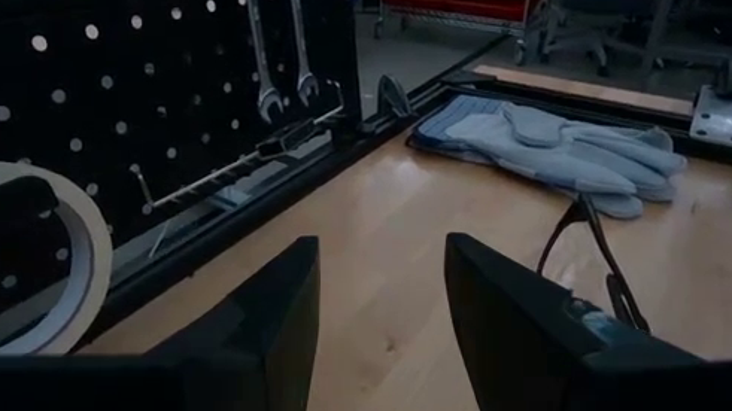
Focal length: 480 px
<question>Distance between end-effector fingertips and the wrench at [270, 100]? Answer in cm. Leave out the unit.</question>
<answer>31.9</answer>
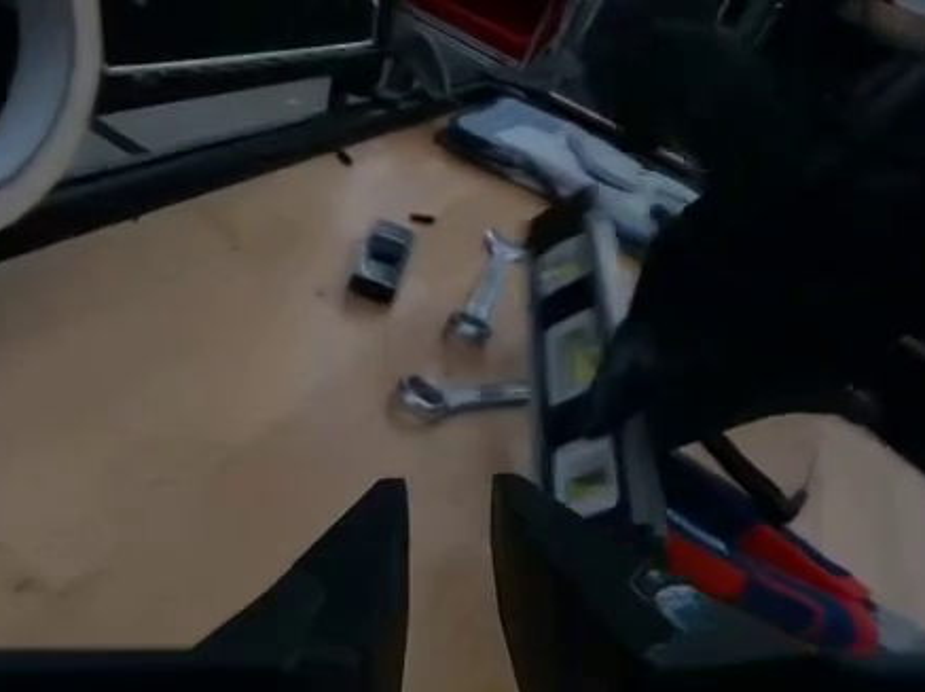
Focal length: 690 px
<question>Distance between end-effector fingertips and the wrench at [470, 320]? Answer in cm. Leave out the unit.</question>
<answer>23.9</answer>
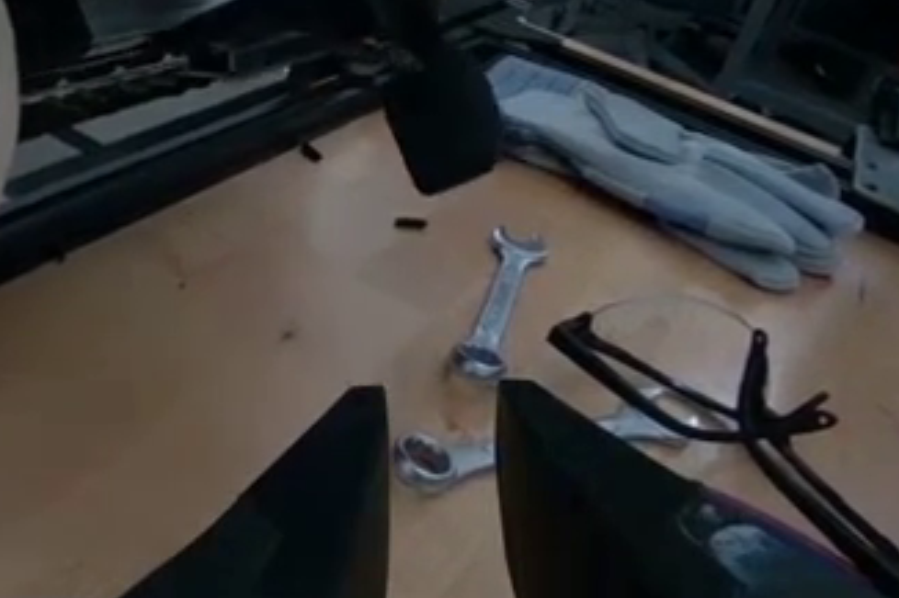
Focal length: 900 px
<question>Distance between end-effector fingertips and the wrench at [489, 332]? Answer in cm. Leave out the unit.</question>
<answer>26.8</answer>
